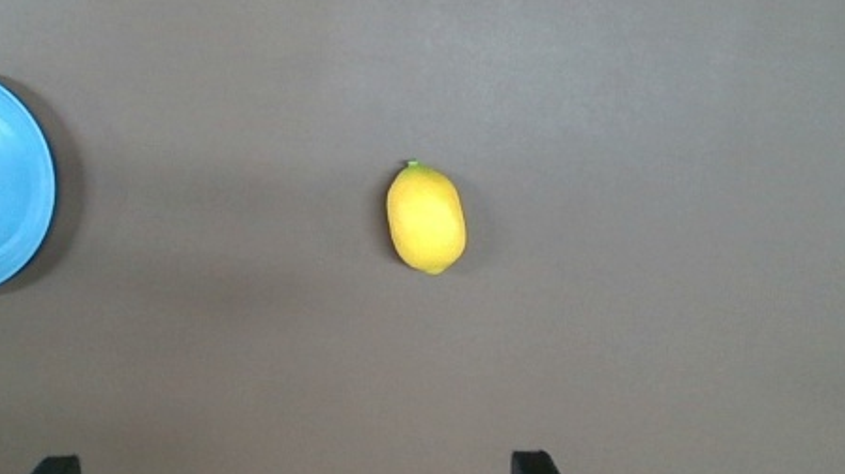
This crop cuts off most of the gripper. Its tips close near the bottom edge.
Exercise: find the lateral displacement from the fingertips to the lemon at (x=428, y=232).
I'd say 0.076m right.
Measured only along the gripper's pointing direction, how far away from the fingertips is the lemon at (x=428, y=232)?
0.390m or so.
